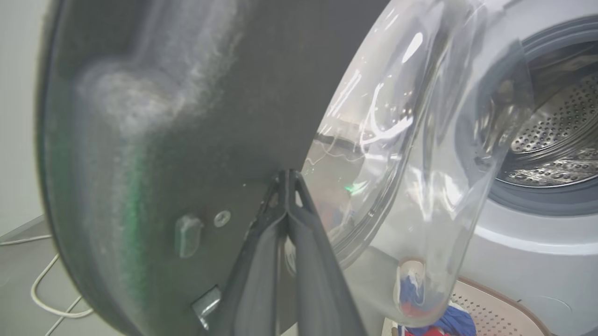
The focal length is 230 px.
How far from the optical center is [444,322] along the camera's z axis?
0.46m

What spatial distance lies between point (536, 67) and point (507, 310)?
1.552ft

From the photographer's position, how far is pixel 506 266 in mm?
479

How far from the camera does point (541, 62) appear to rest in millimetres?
330

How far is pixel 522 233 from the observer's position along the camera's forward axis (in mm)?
446

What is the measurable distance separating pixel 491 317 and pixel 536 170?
0.33 metres

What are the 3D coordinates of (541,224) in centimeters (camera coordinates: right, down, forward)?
(47.8, 12.6, 42.4)

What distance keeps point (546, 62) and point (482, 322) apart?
0.53m

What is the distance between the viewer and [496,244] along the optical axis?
467 millimetres

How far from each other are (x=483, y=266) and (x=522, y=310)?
0.327 feet

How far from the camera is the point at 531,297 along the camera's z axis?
0.48m

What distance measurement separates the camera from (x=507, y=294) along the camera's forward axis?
509mm

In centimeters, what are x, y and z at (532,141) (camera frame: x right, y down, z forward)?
(42.4, -3.5, 39.4)

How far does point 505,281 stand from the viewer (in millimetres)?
496

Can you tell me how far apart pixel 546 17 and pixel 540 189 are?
30.6 cm

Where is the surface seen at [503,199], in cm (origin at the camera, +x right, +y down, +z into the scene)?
(41.2, 7.6, 44.2)

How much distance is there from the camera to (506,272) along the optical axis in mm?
486
